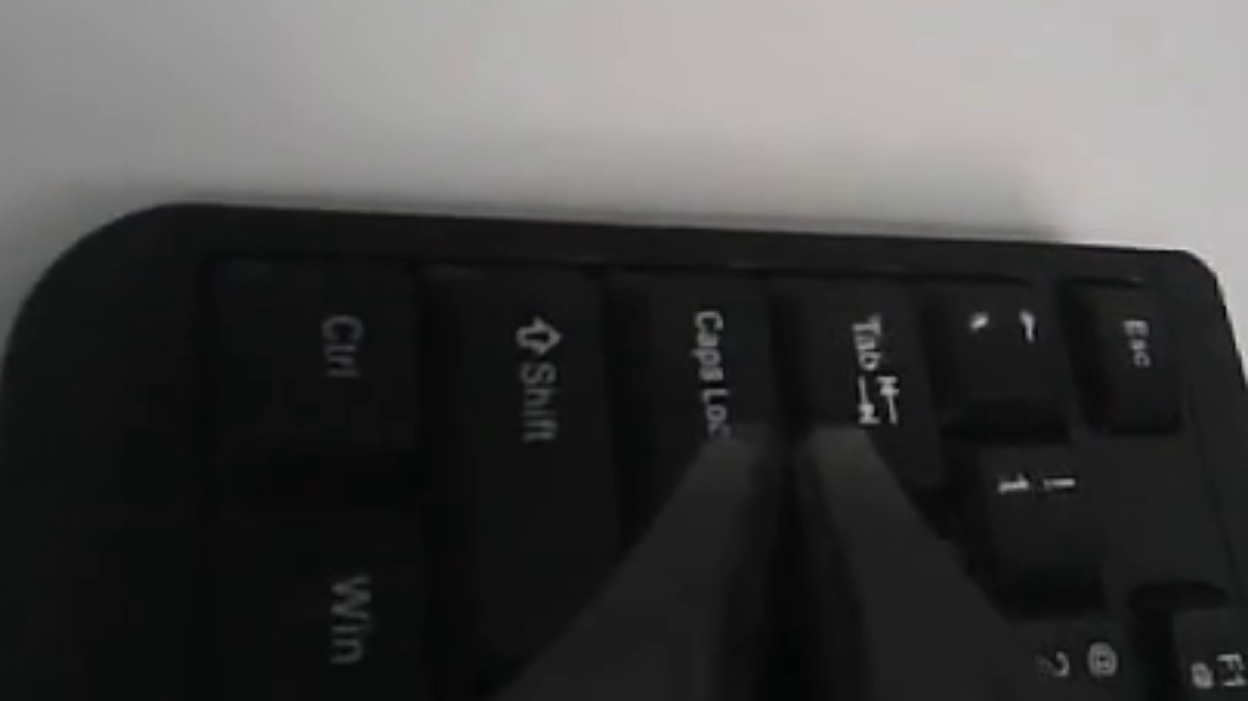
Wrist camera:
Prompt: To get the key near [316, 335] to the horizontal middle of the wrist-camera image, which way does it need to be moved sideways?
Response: right

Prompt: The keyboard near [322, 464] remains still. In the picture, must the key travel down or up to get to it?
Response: down

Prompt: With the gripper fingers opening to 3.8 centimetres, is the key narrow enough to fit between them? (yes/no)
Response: yes

